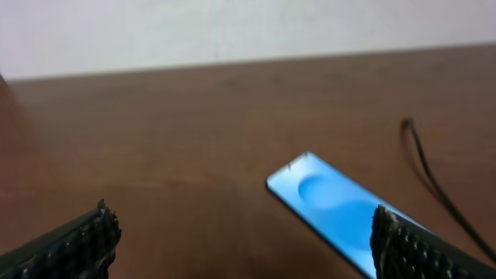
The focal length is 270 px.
Query: The phone: nearer than 0.089m to the end effector's fingertips? Return a boolean.
Result: false
